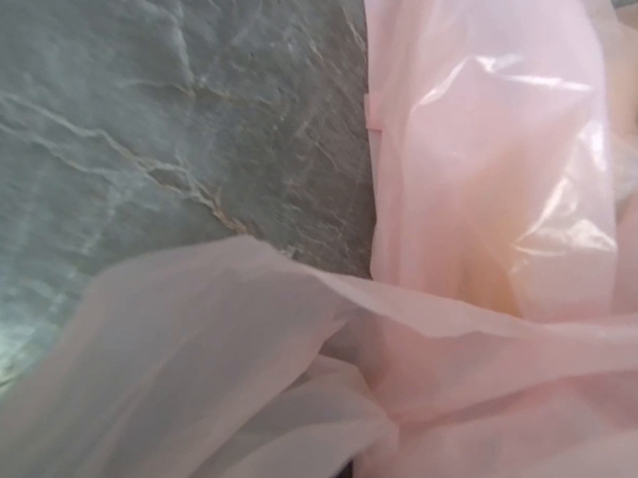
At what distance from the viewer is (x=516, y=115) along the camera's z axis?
0.07 metres

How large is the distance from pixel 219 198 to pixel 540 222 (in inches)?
2.63

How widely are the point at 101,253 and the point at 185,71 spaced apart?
1.52 inches

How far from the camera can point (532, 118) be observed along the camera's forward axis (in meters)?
0.06

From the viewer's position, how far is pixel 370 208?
0.10 m

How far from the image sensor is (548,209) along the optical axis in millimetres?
60

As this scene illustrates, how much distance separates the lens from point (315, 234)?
9.1 centimetres

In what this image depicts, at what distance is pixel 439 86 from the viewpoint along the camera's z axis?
0.256 feet

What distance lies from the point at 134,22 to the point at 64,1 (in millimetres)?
11

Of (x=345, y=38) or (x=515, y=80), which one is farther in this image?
(x=345, y=38)

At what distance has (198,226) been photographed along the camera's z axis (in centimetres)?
8.1

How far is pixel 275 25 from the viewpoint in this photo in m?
0.08

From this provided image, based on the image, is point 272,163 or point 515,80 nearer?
point 515,80

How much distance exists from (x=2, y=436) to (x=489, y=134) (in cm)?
10.8

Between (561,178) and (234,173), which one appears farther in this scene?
(234,173)

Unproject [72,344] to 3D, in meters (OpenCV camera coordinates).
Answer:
(-0.047, 0.019, 0.073)

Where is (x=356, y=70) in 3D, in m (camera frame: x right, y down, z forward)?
(0.010, -0.041, 0.091)

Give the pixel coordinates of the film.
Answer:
(452, 387)
